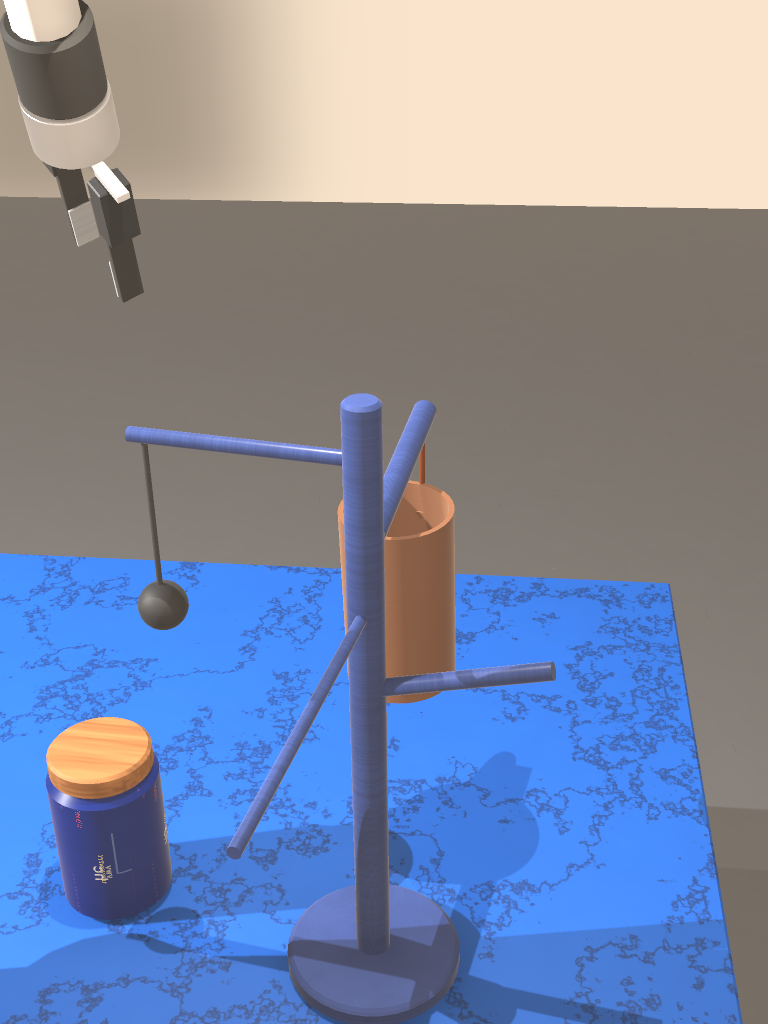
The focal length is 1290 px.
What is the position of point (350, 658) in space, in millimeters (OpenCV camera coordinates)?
(-17, 75, 662)

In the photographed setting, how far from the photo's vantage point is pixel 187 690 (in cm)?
101.2

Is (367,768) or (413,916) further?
(413,916)

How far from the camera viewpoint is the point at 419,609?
2.370 ft

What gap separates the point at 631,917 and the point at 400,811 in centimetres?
17.3

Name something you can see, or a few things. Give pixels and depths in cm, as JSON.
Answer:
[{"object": "ball", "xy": [163, 605], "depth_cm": 67.4}]

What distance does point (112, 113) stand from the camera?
2.683 feet

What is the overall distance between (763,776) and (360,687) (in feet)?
4.64

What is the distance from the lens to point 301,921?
0.78 m

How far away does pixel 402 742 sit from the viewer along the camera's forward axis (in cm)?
95.2

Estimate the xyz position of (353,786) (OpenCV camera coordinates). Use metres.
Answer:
(-0.017, 0.150, 0.704)

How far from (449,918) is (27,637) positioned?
0.47m

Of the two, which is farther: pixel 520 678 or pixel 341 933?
pixel 341 933

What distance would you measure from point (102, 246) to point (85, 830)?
378.6 centimetres

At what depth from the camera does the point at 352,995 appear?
0.73 meters

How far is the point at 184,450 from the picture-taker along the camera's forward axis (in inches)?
115.17

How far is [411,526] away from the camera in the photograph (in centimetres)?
76.4

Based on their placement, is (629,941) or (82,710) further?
(82,710)
